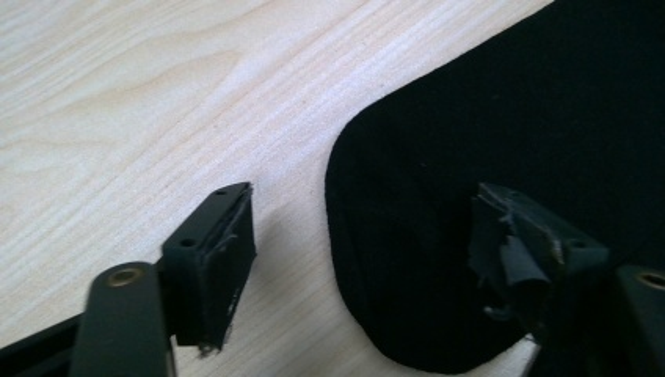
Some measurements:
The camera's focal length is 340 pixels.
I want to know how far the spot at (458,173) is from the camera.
Roughly 96 millimeters.
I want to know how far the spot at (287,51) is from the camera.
Roughly 130 millimeters.
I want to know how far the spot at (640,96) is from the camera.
Roughly 102 millimeters.
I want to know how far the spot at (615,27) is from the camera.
Roughly 110 millimeters.
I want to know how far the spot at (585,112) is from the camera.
Roughly 101 millimeters.
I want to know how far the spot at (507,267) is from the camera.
Roughly 73 millimeters.
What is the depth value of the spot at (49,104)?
Roughly 127 millimeters.
